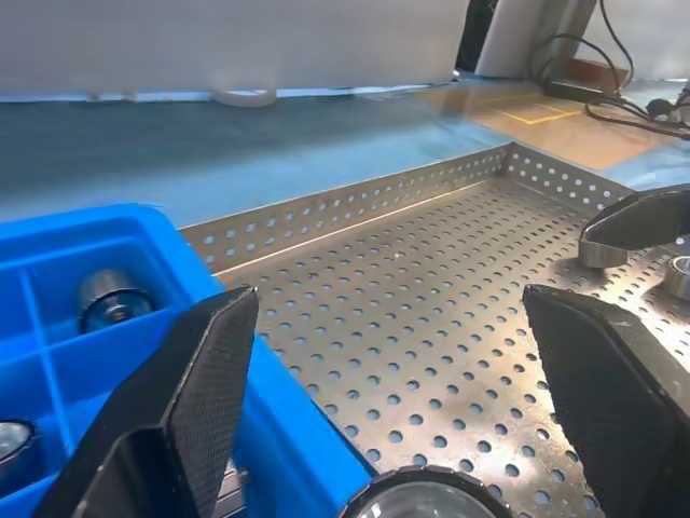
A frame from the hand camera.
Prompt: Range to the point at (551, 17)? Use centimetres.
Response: 94.5 cm

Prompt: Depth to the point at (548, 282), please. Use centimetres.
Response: 31.6 cm

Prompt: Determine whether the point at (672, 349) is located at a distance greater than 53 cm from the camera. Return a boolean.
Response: false

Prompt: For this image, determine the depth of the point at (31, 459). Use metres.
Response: 0.143 m

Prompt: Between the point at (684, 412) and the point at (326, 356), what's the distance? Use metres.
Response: 0.180 m

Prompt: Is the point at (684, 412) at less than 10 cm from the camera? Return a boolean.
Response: true

